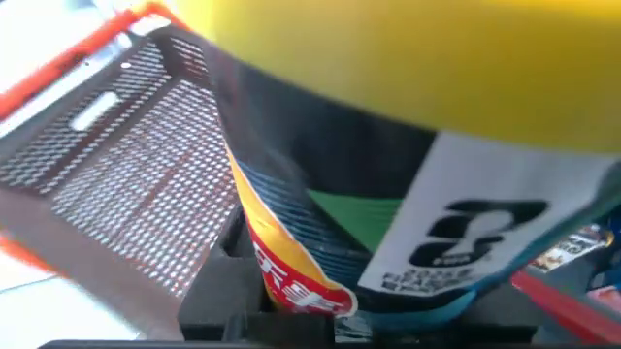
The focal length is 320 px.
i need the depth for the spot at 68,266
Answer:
0.363 m
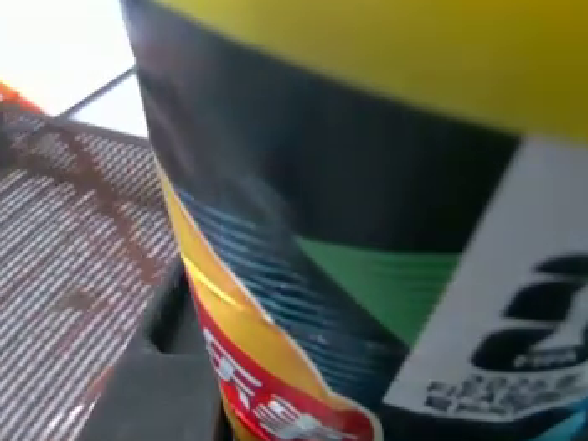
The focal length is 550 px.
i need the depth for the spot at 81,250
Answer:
0.575 m
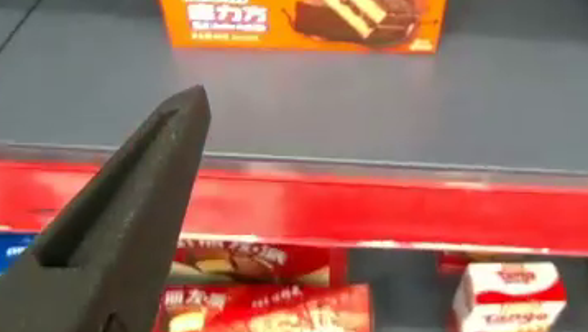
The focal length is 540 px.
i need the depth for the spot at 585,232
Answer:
0.296 m
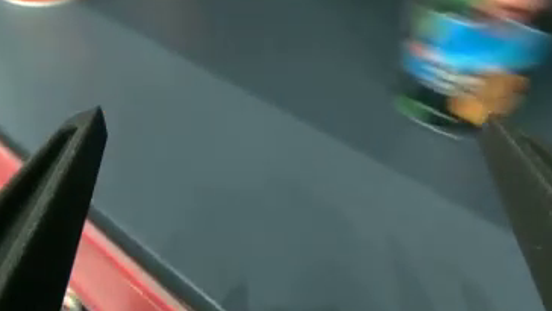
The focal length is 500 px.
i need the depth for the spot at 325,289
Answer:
0.240 m
